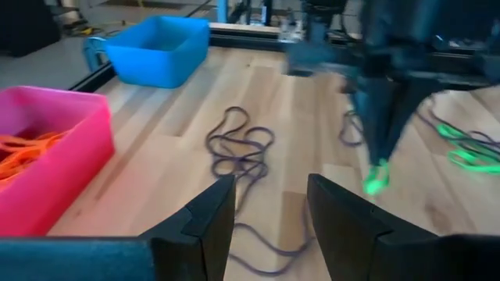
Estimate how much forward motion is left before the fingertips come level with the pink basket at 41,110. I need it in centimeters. 19.6 cm
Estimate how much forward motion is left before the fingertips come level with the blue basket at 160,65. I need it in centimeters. 31.3 cm
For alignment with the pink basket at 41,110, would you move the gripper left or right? Left
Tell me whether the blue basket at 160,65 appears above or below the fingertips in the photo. Above
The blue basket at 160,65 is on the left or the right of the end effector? Left
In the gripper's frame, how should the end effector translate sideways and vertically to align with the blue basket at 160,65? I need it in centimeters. 15.3 cm to the left, then 3.4 cm up
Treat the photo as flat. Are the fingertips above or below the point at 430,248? Above
